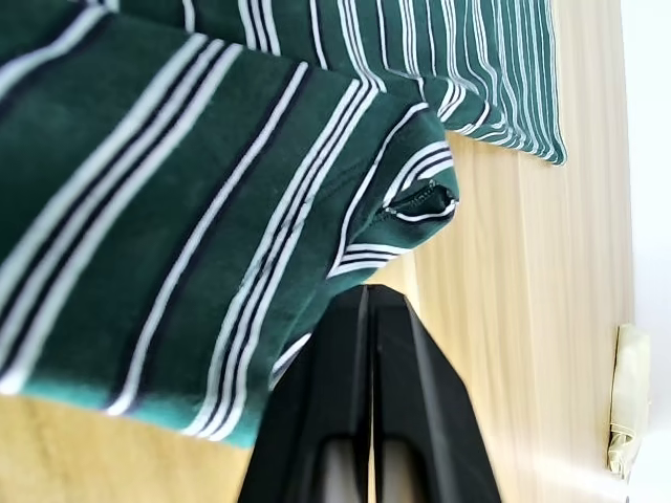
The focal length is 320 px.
Prompt: The point at [325, 170] nearer to the lens than the point at [123, 210]?
Response: no

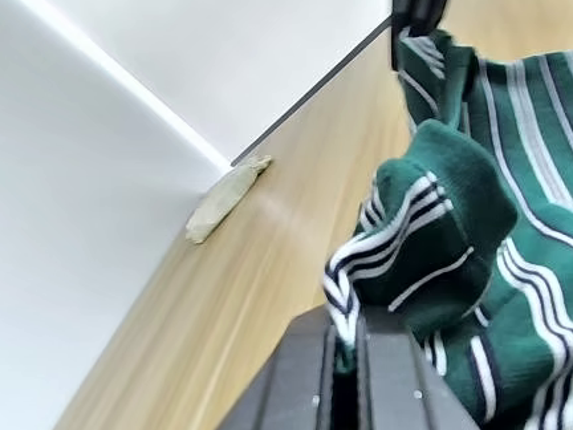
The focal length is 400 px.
Prompt: The point at [260, 376] nearer to the lens than the point at [288, 207]?
Response: yes

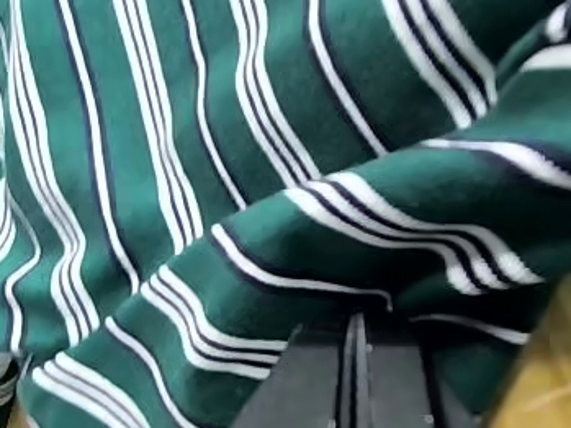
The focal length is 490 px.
Prompt: The point at [409, 0] nearer to the lens than the point at [537, 208]?
Response: no

